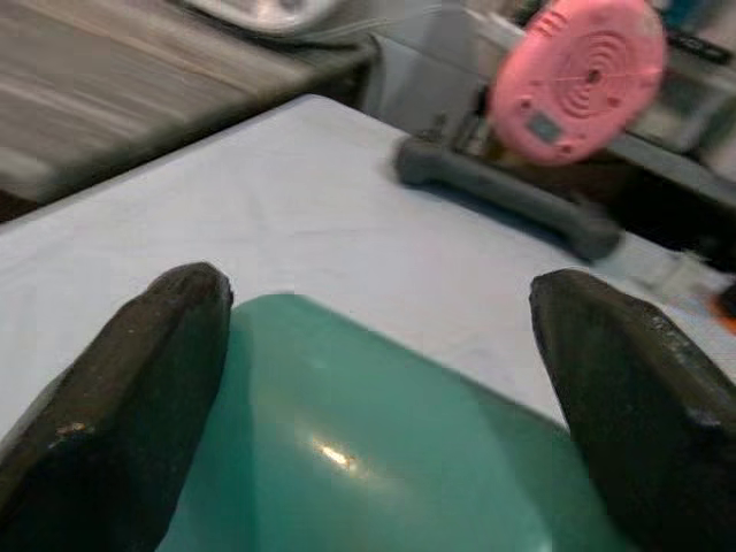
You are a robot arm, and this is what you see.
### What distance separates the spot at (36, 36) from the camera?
Approximately 39.0 cm.

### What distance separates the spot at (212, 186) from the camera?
Approximately 30.5 cm.

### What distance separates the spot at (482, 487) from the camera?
Approximately 7.8 cm.

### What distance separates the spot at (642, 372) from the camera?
Approximately 6.4 cm.

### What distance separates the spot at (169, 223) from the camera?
Approximately 26.1 cm.

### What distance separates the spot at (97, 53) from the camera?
Approximately 40.4 cm.

